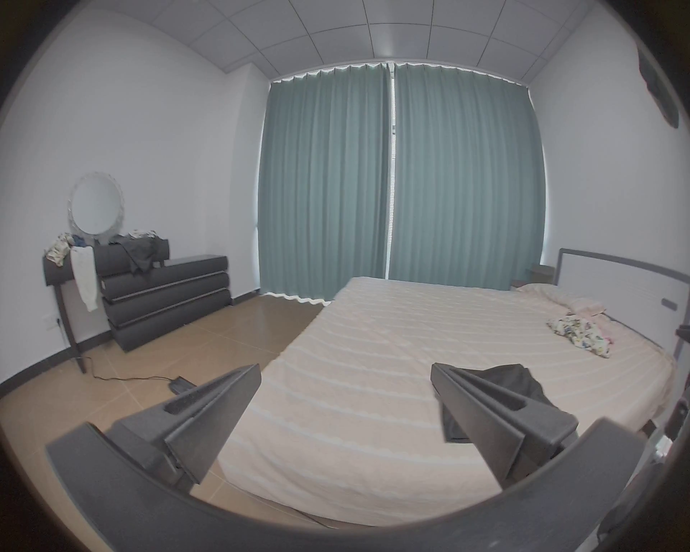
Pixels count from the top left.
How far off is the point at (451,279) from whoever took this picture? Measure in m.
1.765 meters
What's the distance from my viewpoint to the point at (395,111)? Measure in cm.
150.4 centimeters
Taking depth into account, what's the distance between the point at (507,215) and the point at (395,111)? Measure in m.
1.581 meters
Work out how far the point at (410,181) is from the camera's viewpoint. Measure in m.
1.657 meters
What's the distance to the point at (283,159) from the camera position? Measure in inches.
74.5 inches
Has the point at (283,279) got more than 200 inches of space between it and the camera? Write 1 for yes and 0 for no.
0
